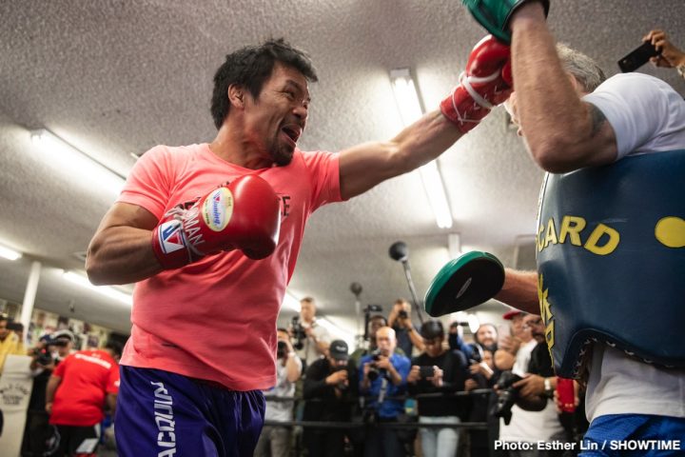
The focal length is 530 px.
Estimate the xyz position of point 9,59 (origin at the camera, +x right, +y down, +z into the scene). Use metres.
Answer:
(-2.69, -1.36, 4.29)

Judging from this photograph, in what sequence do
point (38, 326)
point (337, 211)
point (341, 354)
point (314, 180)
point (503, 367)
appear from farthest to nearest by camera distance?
1. point (38, 326)
2. point (337, 211)
3. point (341, 354)
4. point (503, 367)
5. point (314, 180)

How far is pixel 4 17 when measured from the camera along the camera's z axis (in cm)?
384

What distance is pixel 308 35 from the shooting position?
3.87 m

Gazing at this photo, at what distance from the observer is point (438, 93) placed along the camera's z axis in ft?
14.5

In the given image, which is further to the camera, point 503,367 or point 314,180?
point 503,367

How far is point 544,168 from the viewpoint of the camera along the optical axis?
1037 millimetres

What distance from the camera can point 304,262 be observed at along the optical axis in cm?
891

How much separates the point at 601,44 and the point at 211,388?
3.72m

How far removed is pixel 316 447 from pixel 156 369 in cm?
392

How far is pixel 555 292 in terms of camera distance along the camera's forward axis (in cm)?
112

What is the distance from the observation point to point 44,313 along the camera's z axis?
14.3 metres

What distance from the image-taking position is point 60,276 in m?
10.5

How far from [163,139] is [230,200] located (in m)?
4.42

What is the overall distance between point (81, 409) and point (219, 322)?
5.14m

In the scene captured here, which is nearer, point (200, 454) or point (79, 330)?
point (200, 454)

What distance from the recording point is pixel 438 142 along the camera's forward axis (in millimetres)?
1772

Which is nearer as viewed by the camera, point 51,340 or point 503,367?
point 503,367

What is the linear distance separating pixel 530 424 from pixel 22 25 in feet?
15.2

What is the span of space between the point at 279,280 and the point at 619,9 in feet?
10.6

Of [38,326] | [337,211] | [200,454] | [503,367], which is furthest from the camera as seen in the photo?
[38,326]

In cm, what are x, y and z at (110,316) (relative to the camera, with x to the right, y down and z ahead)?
(-631, 240, 1448)

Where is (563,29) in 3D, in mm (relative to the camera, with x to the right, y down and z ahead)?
(1544, -1385, 3709)
